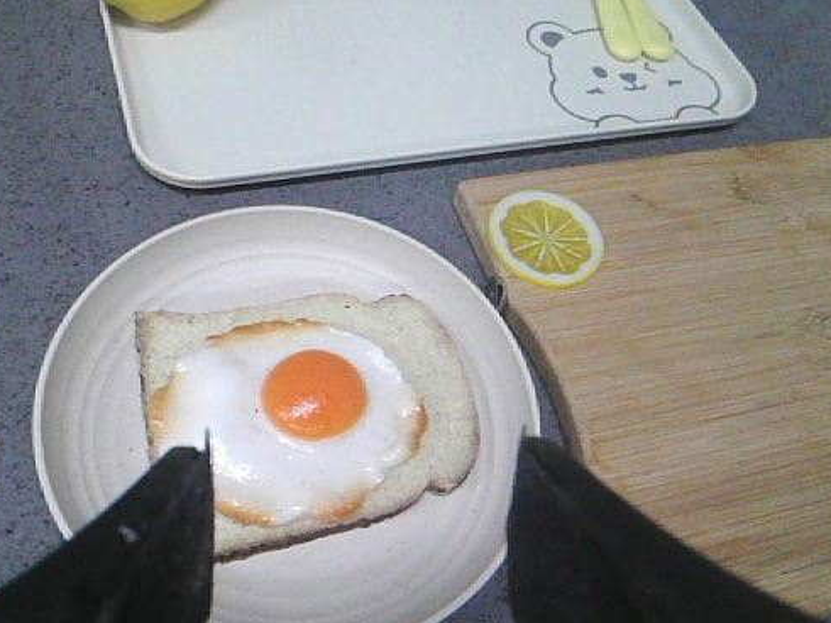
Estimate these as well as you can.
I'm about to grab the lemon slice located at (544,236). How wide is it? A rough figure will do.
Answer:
About 6 centimeters
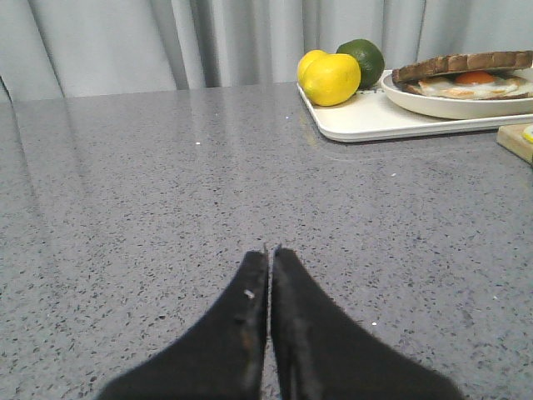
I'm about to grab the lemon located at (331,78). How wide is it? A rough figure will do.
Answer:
About 7 centimeters
